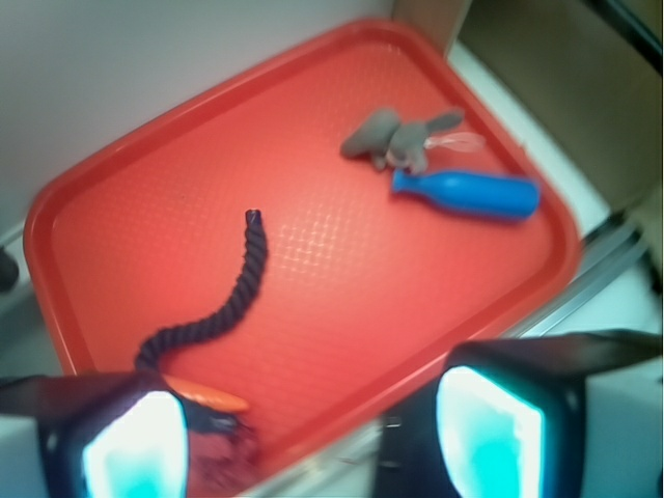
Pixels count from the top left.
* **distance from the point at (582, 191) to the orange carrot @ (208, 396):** 347 mm.
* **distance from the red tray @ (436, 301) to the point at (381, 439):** 108 mm.
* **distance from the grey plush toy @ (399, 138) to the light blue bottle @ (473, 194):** 69 mm.
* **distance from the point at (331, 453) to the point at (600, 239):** 274 mm.
